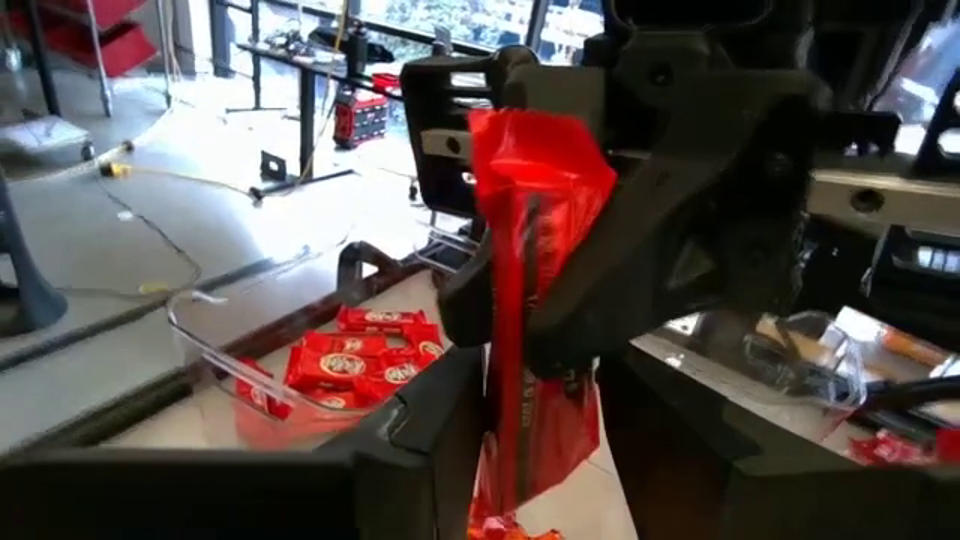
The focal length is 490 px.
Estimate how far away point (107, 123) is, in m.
3.09
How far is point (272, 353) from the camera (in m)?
0.44
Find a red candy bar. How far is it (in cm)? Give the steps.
Location: (357, 320)
Opposite edges: (338, 319), (426, 322)
Span in the image = sqrt((426 - 338)^2 + (322 - 319)^2) = 88 px
Real span ≈ 8.8 cm
Depth = focal length * real span / span in the image = 490 * 8.8 / 88 = 49.0 cm
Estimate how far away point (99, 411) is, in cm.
33.5
